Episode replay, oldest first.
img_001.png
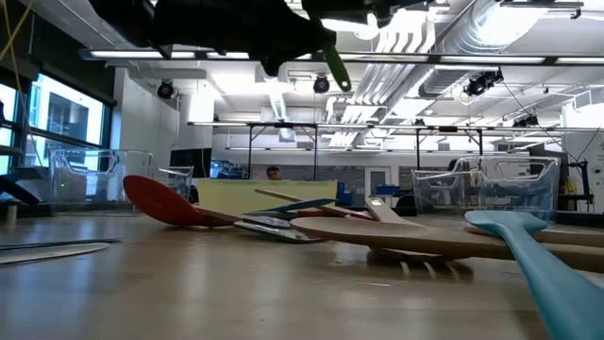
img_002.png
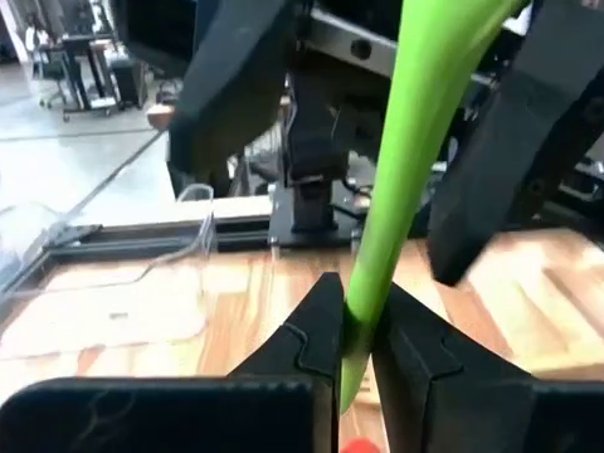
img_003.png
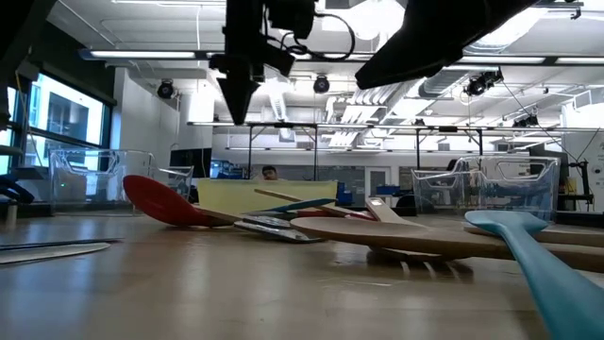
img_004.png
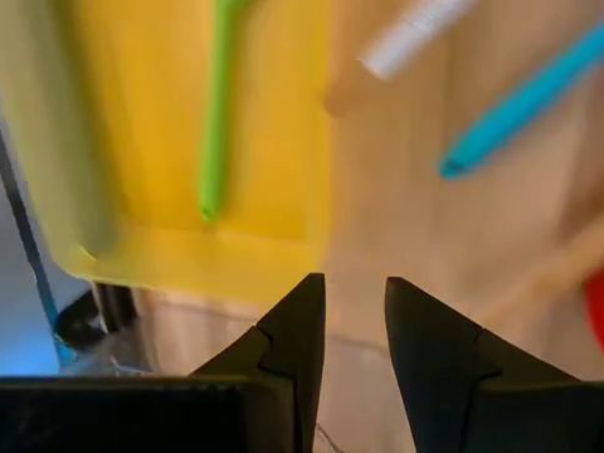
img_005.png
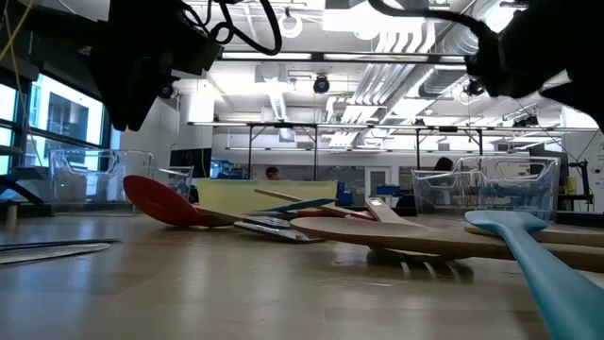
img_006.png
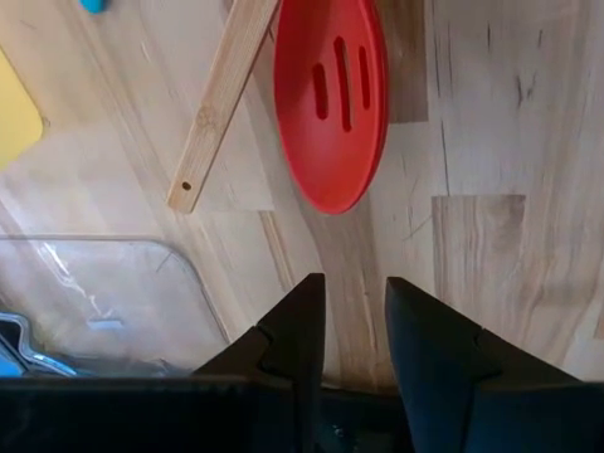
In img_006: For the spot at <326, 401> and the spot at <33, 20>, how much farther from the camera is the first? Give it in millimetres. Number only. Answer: 90
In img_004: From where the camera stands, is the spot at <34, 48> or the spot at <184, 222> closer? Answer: spot at <34, 48>
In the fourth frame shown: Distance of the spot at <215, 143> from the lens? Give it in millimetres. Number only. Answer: 273
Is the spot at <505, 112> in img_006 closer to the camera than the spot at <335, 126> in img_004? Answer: yes
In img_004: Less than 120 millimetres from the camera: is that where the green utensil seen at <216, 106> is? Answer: no
